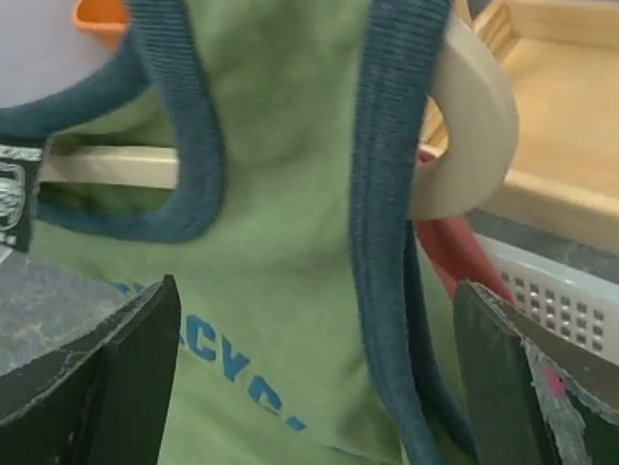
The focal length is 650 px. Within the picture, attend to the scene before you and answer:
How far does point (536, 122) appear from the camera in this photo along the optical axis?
605mm

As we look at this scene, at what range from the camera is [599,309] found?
1.232ft

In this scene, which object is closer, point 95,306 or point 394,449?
point 394,449

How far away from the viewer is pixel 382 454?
292mm

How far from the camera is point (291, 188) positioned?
0.190 metres

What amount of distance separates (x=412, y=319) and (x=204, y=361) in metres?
0.162

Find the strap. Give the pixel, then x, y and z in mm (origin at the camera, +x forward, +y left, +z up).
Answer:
(387, 138), at (146, -18, 21)

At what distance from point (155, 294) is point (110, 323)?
1.6 cm

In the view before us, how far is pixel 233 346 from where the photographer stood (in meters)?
0.304

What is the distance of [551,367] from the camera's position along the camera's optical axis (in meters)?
0.092

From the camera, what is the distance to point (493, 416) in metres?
0.116

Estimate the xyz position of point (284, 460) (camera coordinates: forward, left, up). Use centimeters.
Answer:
(31.5, 1.2, -10.9)

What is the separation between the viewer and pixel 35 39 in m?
0.855

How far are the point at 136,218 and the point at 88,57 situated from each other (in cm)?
75.4

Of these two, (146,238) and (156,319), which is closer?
(156,319)

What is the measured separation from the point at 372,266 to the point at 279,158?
4.0cm

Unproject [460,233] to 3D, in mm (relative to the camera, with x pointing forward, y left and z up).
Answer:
(403, -94, 0)

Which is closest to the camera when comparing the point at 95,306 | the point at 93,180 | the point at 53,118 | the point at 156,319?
the point at 156,319
